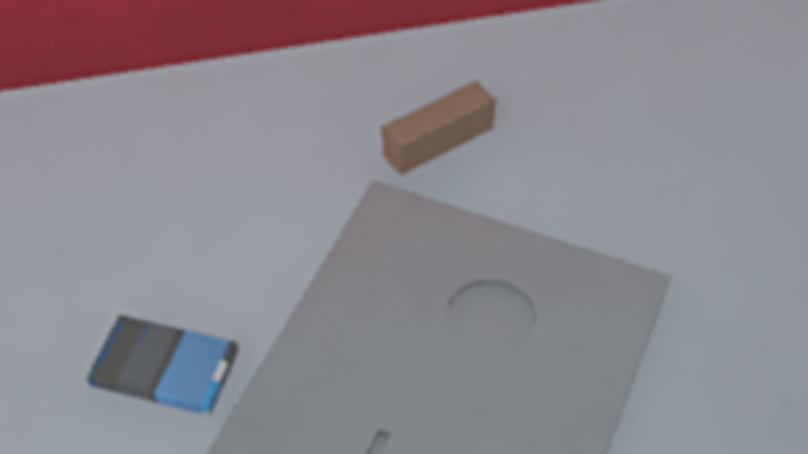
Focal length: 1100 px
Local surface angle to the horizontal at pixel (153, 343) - 0°
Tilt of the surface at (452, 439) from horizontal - 0°
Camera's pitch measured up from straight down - 40°
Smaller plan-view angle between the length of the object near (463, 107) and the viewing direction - 55°
